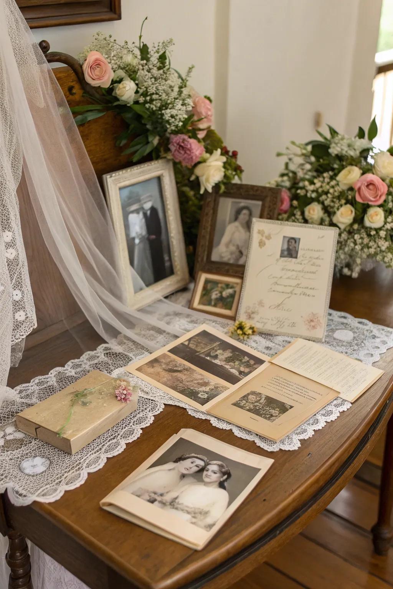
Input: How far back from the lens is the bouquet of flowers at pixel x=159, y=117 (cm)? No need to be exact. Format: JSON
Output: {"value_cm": 135}
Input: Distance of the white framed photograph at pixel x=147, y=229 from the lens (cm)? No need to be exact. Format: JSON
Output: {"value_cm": 140}
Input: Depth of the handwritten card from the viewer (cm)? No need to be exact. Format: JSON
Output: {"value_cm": 135}
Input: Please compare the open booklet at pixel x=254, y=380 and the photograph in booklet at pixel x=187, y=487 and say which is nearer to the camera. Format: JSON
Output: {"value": "photograph in booklet"}
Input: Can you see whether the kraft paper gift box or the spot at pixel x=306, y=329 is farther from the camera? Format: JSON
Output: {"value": "spot at pixel x=306, y=329"}
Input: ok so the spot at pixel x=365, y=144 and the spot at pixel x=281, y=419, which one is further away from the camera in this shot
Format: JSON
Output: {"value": "spot at pixel x=365, y=144"}
